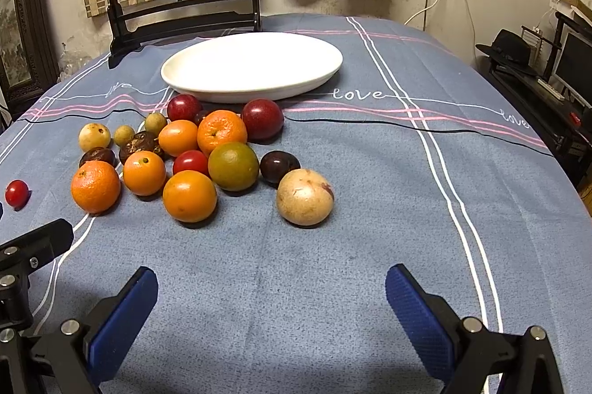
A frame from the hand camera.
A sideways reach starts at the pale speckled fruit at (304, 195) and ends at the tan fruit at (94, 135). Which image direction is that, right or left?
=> Left
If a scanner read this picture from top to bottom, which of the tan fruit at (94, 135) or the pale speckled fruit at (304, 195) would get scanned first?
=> The tan fruit
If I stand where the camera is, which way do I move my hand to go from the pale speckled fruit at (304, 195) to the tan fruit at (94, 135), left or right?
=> Left
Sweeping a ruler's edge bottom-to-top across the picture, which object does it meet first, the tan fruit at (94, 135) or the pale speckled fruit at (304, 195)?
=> The pale speckled fruit
